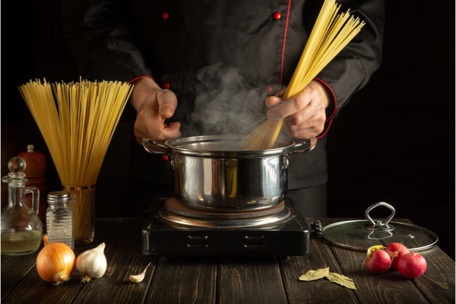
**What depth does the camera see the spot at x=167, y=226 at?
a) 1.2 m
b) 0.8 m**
a

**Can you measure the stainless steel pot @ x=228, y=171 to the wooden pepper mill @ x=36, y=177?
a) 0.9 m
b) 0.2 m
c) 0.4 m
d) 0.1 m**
c

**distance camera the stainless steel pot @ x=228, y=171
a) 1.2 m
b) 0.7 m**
a

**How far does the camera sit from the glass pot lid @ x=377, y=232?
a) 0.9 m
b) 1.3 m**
b

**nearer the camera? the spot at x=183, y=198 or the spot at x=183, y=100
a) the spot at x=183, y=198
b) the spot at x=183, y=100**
a

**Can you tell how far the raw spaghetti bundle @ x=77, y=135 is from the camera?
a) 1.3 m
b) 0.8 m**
a

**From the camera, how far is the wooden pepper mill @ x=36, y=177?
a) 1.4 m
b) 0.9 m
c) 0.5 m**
a

